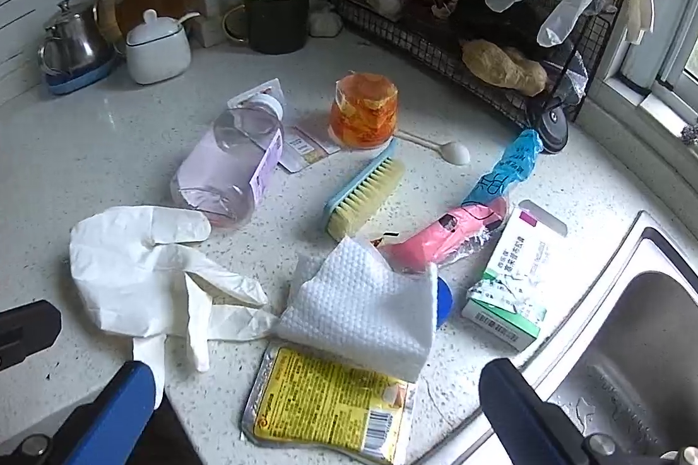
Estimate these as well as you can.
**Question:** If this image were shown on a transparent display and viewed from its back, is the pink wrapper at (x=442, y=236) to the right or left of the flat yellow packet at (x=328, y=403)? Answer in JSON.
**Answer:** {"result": "left"}

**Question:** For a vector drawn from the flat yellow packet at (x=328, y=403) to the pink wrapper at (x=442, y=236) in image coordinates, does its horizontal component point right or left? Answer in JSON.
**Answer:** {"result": "right"}

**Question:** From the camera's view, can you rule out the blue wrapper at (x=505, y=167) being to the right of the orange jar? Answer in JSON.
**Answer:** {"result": "no"}

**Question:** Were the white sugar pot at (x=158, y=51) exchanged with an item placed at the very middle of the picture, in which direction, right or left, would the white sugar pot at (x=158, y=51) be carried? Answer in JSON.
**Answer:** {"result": "right"}

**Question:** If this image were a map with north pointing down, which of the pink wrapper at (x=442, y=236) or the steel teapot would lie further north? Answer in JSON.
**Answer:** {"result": "the pink wrapper"}

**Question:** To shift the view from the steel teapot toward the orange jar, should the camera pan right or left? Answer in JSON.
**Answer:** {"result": "right"}

